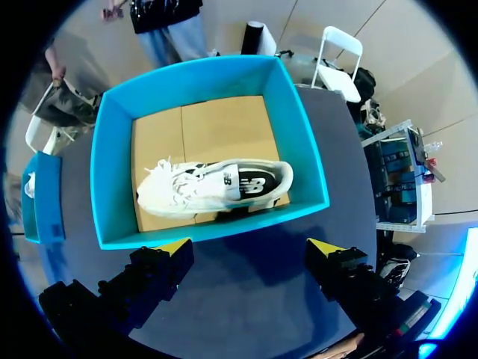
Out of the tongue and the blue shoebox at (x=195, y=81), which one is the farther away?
The blue shoebox
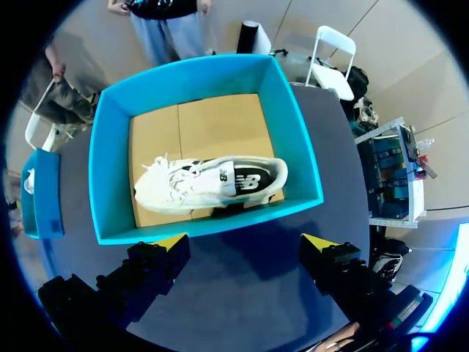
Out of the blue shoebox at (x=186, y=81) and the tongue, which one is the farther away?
The blue shoebox
